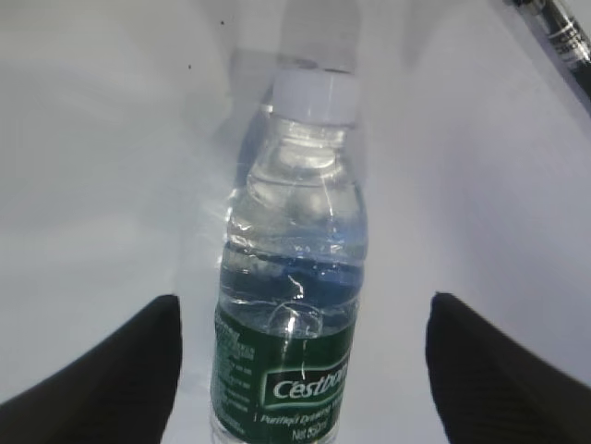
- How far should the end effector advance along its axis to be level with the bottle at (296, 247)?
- 4.8 centimetres
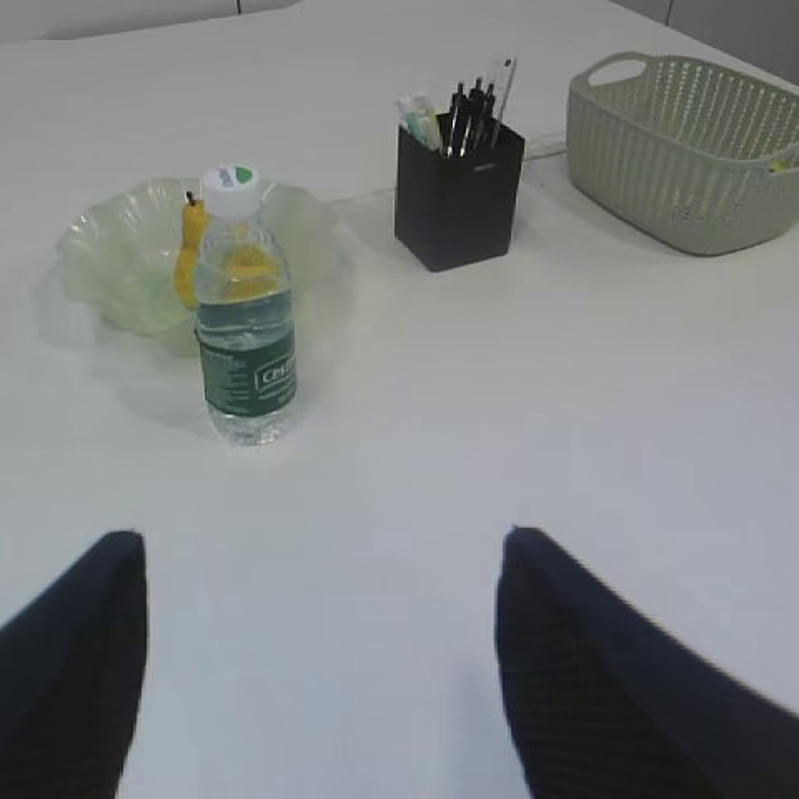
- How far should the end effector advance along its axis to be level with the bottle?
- 34.4 centimetres
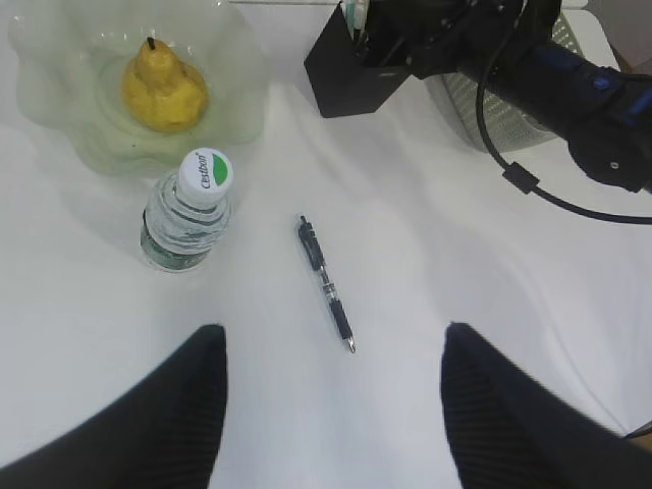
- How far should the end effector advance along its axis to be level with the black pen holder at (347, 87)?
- 43.0 centimetres
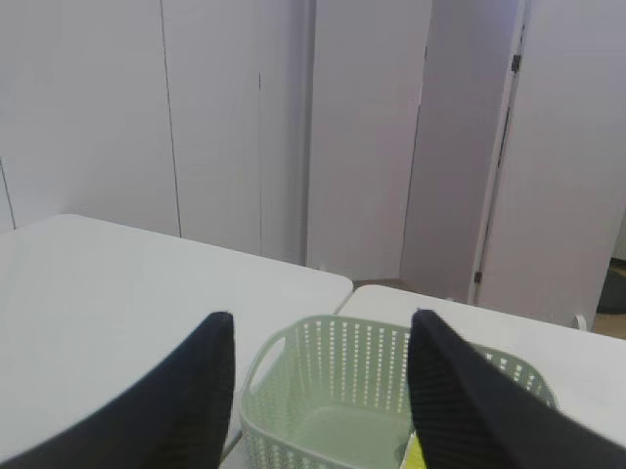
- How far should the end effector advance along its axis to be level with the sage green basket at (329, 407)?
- 26.0 centimetres
